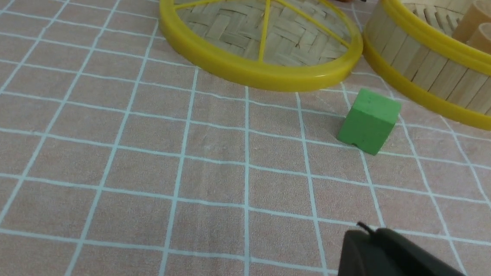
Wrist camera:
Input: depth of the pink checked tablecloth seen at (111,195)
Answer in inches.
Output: About 9.7 in
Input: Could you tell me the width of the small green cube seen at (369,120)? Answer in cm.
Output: About 3.5 cm
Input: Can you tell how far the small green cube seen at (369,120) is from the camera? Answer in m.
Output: About 0.305 m
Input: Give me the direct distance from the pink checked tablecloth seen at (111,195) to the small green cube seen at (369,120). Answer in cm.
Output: About 20.1 cm
